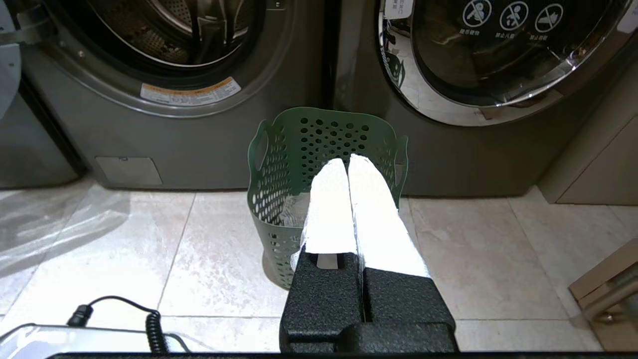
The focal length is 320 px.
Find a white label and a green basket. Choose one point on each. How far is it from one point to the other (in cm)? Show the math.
White label: at (209, 95), depth ~ 82.5 cm
Green basket: at (313, 135), depth ~ 89.8 cm
Offset in the image plane ~ 27.8 cm
Depth offset = 89.8 - 82.5 = 7.3 cm
Distance = sqrt(offset in the image plane**2 + depth offset**2) = sqrt(27.8**2 + 7.3**2) = 28.7 cm
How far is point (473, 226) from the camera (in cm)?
101.1
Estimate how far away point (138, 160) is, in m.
0.93
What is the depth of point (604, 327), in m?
0.77
